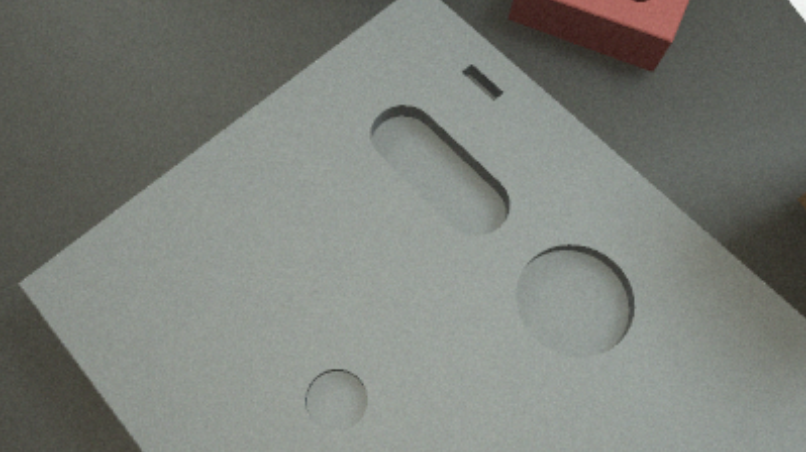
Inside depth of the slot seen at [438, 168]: 0.006 metres
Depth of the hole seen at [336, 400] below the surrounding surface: 0.003 metres
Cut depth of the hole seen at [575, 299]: 0.004 metres
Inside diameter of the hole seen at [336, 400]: 0.016 metres
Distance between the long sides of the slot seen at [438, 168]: 0.019 metres
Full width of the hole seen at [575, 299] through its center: 0.031 metres
